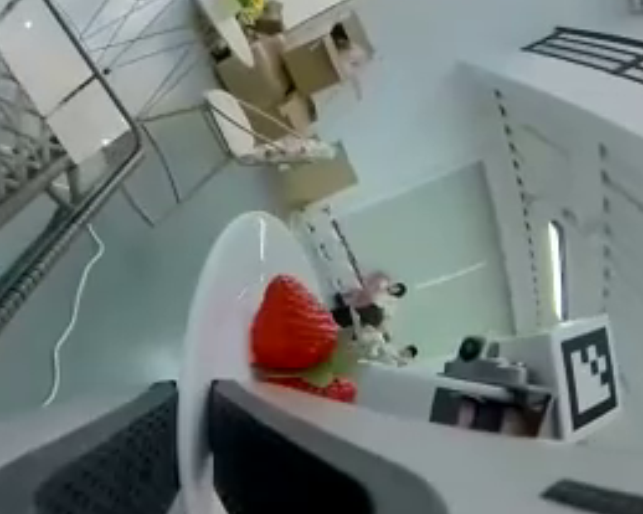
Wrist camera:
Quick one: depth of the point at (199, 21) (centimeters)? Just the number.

297.3

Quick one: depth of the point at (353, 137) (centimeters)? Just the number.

436.3

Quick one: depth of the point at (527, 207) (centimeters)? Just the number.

474.6

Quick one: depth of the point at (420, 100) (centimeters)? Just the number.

417.1

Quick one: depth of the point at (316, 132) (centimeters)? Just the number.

427.0

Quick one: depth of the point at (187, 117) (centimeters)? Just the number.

213.5

